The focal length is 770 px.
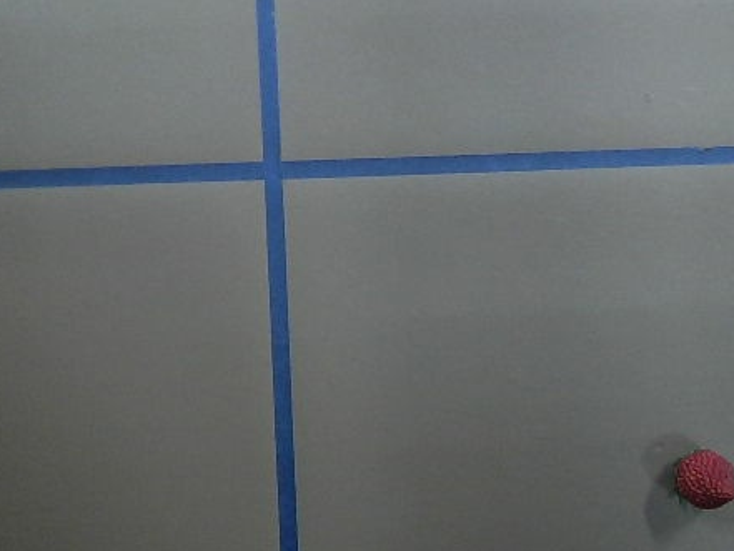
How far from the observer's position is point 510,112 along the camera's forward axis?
424 mm

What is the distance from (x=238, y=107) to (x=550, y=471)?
0.858ft

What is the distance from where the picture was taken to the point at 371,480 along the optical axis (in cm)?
42.0

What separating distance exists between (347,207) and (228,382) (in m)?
0.115

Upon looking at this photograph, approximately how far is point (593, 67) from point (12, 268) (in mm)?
334

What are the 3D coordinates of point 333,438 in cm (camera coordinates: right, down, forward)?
(-1.8, 8.9, 42.1)

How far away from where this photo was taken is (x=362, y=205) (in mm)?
426

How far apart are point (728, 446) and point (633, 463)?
2.11 inches

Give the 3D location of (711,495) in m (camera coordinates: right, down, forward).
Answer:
(0.177, 0.113, 0.383)

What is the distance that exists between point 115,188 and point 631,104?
284mm

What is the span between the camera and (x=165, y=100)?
0.433 metres

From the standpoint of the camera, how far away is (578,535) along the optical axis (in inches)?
16.27

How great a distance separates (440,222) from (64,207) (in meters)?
0.204

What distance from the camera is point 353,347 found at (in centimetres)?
42.3

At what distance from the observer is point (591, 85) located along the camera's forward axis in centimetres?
42.3

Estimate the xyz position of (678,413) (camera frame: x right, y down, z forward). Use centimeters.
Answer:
(17.1, 7.6, 41.4)

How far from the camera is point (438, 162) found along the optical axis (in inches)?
16.72

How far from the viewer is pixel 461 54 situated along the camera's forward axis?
427mm
